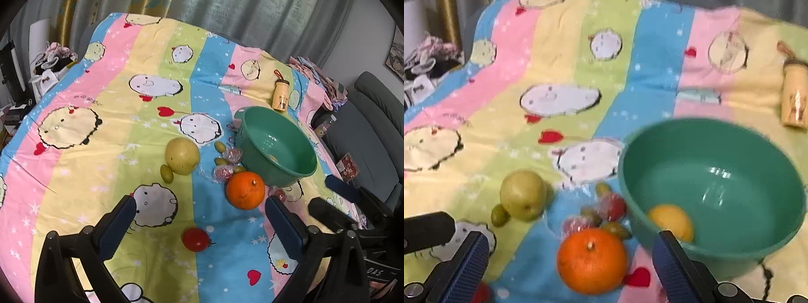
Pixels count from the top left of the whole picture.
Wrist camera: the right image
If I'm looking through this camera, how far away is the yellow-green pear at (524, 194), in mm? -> Approximately 297 mm.
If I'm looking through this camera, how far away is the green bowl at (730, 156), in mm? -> Approximately 320 mm.
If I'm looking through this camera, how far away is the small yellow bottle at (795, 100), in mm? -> Approximately 398 mm.
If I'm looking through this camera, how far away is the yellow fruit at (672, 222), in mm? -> Approximately 242 mm.
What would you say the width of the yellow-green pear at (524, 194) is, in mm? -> I'd say 58 mm.
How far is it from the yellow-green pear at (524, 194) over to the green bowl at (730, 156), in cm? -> About 26.5 cm, straight-line.
